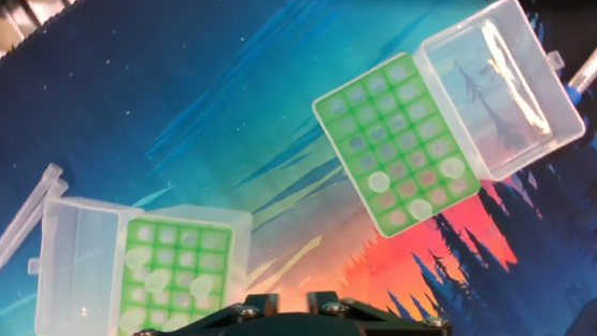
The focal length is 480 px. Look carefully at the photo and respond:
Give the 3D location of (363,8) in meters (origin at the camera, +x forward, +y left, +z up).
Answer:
(0.512, -0.067, 0.167)

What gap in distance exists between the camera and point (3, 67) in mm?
538

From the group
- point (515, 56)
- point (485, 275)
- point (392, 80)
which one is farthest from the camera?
point (485, 275)

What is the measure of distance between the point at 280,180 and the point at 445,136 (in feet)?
0.66

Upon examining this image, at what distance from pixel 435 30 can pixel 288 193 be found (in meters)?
0.23

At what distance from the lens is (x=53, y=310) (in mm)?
539

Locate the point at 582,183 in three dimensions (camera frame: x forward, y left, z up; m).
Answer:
(0.504, -0.293, -0.016)

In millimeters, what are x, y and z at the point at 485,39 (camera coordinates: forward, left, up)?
(505, -193, 132)

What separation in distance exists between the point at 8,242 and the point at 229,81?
30.6cm

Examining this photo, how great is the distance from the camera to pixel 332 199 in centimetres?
51.9

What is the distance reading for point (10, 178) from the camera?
1.770ft

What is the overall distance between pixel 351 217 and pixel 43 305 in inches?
13.93

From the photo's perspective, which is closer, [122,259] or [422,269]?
[122,259]

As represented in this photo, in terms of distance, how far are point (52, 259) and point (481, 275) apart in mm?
465

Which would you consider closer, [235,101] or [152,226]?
[152,226]

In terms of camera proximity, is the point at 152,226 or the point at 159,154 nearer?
the point at 152,226

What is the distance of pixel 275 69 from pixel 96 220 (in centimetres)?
25.6

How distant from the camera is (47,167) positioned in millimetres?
536

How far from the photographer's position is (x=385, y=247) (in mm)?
517

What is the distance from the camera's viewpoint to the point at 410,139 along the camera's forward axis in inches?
15.01

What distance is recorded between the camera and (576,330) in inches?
19.95

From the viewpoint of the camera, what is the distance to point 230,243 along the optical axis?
1.293 feet

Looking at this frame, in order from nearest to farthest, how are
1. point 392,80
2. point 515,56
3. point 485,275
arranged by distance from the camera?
1. point 392,80
2. point 515,56
3. point 485,275
